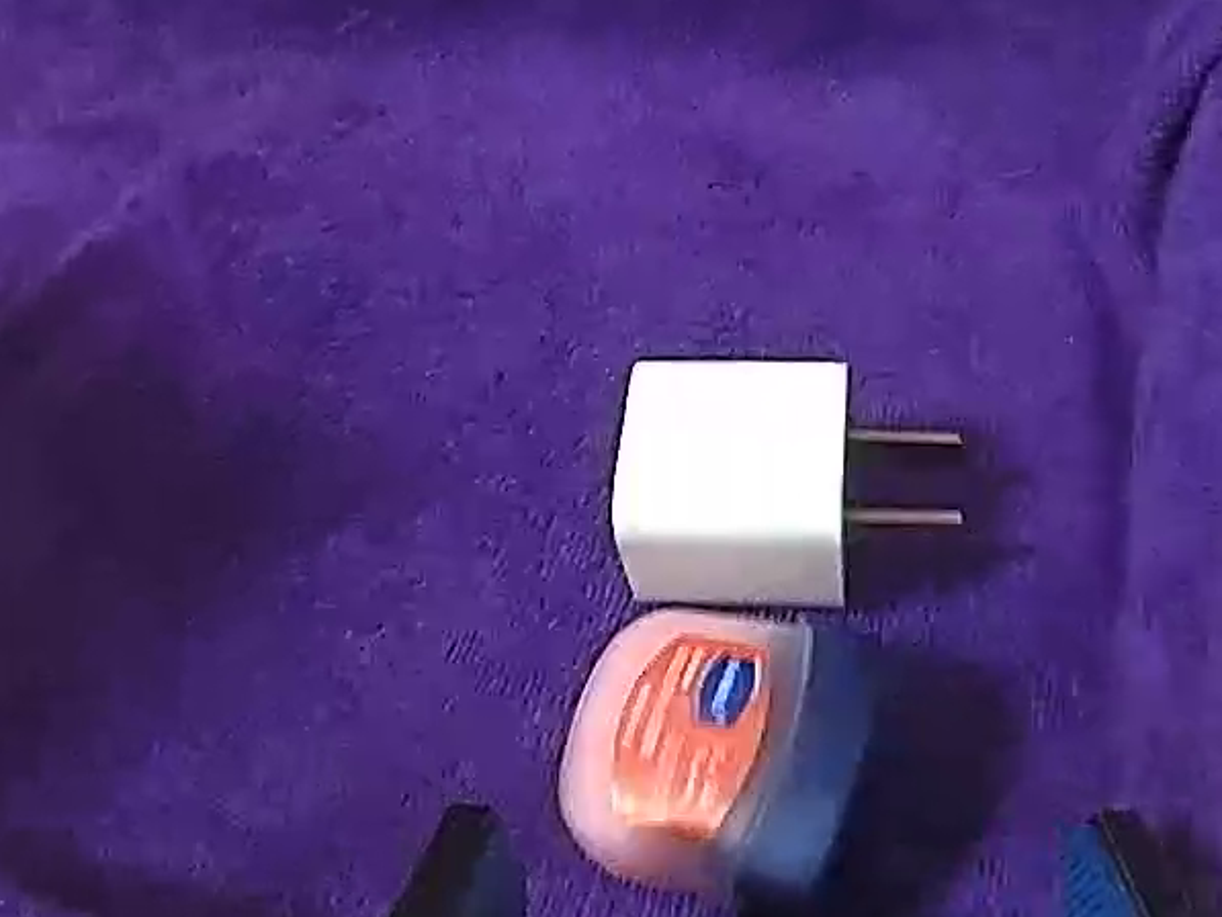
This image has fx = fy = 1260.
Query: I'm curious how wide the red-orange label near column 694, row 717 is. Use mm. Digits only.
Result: 18
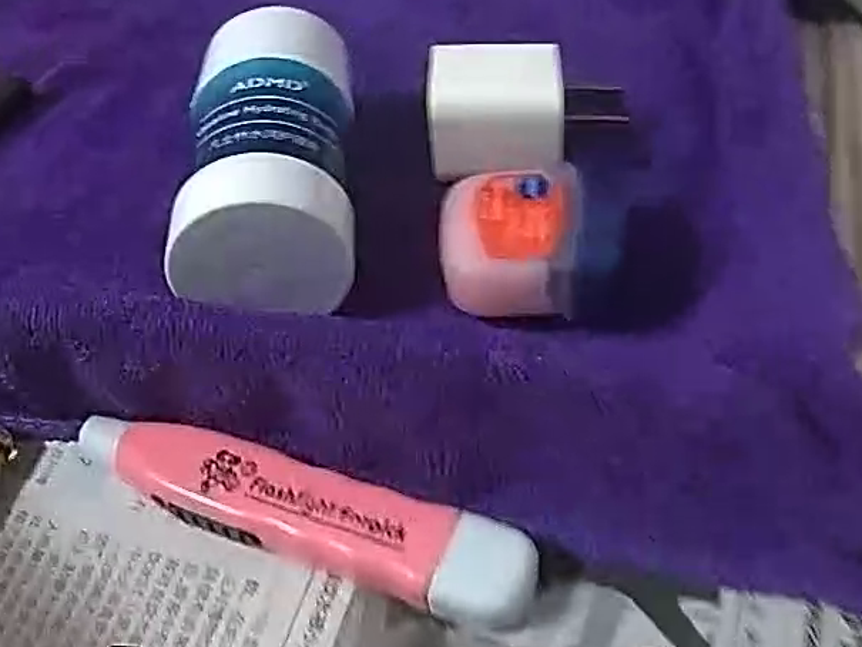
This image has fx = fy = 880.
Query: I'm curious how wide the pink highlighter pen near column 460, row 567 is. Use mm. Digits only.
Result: 16
